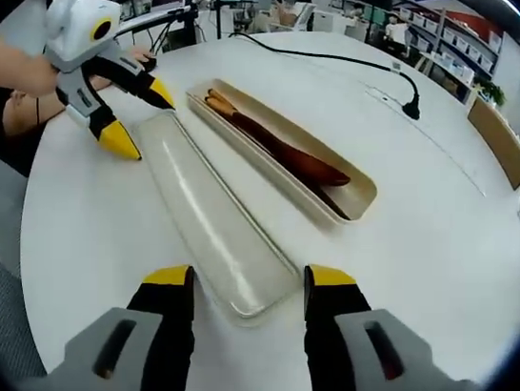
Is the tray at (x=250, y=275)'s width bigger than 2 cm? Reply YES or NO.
YES
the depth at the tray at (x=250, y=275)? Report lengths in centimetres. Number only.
12.0
